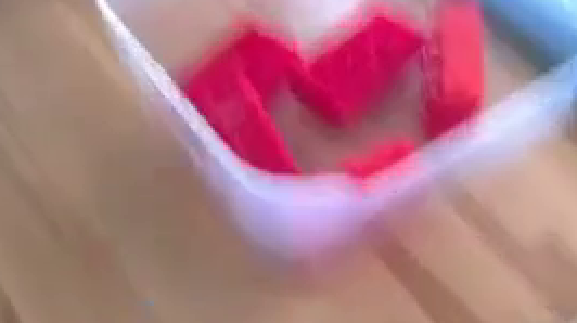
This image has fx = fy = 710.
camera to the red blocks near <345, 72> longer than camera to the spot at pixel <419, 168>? yes
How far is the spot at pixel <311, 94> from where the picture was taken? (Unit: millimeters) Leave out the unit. 328
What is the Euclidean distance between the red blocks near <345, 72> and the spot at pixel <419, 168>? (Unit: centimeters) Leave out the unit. 8.7
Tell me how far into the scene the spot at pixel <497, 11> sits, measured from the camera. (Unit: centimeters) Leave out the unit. 38.3
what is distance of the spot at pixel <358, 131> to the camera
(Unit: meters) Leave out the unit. 0.338
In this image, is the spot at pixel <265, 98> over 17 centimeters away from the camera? yes
